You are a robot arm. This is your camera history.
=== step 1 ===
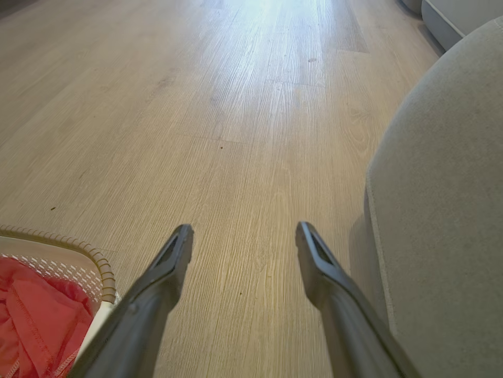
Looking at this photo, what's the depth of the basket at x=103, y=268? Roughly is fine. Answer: approximately 10 inches
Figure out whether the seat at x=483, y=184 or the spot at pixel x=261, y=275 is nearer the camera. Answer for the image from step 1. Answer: the seat at x=483, y=184
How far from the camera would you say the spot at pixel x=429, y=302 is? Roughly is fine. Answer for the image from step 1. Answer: approximately 9 inches
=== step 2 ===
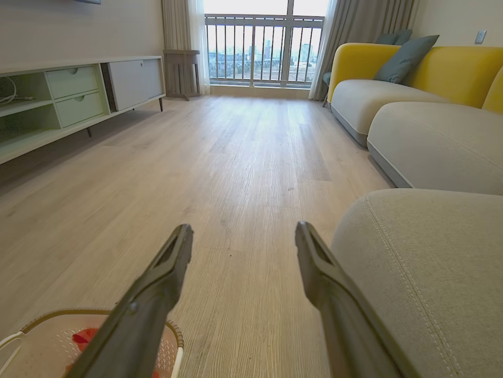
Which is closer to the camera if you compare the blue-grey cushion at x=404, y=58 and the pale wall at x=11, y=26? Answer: the pale wall
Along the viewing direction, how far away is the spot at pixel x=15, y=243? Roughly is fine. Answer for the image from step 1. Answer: approximately 11 inches
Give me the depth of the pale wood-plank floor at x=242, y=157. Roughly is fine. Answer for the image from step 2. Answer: approximately 64 inches
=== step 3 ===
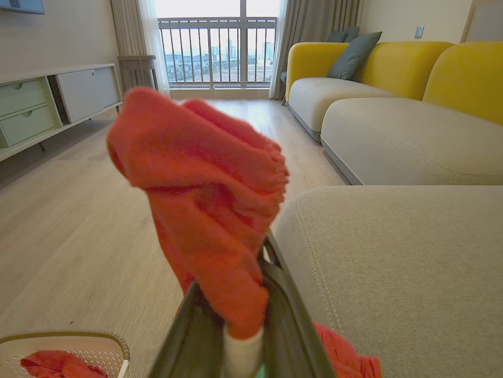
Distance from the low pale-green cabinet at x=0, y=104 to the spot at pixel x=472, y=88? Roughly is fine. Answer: approximately 93 inches
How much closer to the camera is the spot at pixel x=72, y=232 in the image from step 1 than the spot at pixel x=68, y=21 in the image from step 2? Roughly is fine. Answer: 51 inches
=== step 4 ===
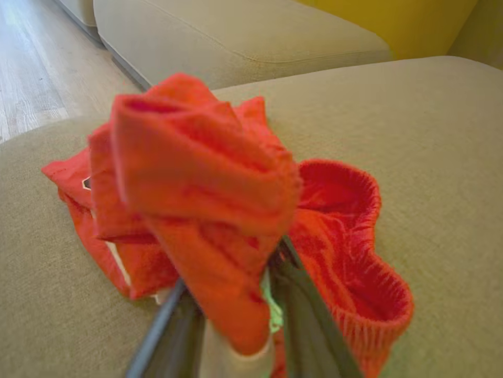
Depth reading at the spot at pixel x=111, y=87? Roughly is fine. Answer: approximately 42 inches
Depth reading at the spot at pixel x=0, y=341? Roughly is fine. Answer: approximately 5 inches
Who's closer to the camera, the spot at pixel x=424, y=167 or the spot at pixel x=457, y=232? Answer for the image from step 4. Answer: the spot at pixel x=457, y=232
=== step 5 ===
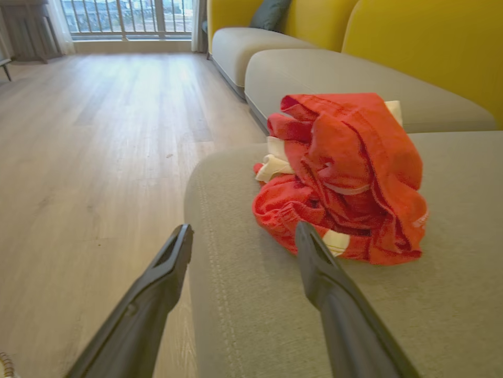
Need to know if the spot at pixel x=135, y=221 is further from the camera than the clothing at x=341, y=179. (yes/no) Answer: yes
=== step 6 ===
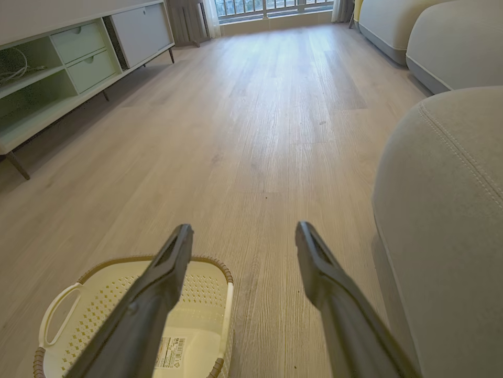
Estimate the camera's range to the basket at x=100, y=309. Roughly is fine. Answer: approximately 19 inches
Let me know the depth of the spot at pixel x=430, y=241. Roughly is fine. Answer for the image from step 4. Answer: approximately 7 inches
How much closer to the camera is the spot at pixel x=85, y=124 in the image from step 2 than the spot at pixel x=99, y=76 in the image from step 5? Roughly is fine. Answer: 28 inches
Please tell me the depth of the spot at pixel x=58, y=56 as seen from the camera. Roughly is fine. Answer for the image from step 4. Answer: approximately 48 inches
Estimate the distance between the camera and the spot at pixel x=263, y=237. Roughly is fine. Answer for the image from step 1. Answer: approximately 18 inches
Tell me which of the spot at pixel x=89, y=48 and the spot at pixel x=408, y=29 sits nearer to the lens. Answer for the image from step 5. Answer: the spot at pixel x=408, y=29
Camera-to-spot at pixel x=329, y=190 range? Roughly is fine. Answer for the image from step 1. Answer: approximately 21 inches
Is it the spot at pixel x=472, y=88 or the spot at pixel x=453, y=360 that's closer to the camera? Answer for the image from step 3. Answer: the spot at pixel x=453, y=360
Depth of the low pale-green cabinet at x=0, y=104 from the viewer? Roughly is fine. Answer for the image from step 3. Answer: approximately 48 inches
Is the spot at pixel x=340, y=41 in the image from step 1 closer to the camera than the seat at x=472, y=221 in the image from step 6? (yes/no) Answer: no
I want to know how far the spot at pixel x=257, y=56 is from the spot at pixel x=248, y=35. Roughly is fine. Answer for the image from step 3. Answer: approximately 13 inches
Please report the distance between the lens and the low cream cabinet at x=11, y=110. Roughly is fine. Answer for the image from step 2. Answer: approximately 42 inches
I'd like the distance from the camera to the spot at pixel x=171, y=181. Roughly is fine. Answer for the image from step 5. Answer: approximately 40 inches
